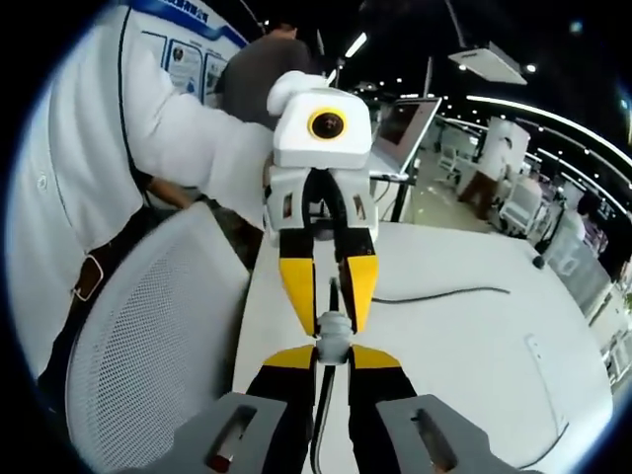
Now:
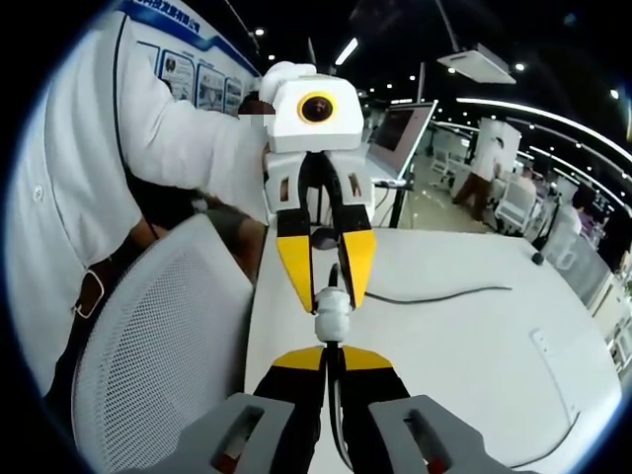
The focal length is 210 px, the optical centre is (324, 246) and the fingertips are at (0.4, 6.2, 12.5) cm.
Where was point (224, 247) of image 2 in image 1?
[222, 234]
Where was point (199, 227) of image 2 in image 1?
[198, 215]
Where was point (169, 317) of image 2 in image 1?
[164, 304]
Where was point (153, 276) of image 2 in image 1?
[150, 262]
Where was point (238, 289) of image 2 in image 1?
[234, 277]
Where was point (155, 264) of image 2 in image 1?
[152, 251]
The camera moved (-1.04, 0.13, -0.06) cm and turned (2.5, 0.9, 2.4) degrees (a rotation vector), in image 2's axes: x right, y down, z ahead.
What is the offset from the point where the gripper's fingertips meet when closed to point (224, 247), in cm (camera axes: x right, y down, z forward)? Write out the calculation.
Same point in image 1: (222, 234)
Lens distortion: small
With the camera's turn undone = (222, 234) rotated by (-2.5, -0.9, -2.4) degrees = (218, 247)
Shift in x = 218 - 224 = -6 px, too small to triangulate
Estimated depth ≈ 30.9 cm
Right of the camera ≈ -16.0 cm
Down from the camera ≈ 0.2 cm
Offset = (right, down, depth) - fingertips = (-16.0, 0.2, 30.9) - (0.4, 6.2, 12.5) = (-16.4, -6.0, 18.4) cm
Between the fingers? no
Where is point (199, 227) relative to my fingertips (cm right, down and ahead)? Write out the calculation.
Same point in image 1: (198, 215)
Lens distortion: too large to triangulate
Estimated depth ≈ 26.1 cm
Right of the camera ≈ -17.8 cm
Down from the camera ≈ -2.7 cm
Offset = (right, down, depth) - fingertips = (-17.8, -2.7, 26.1) - (0.4, 6.2, 12.5) = (-18.2, -8.9, 13.6) cm
Between the fingers? no
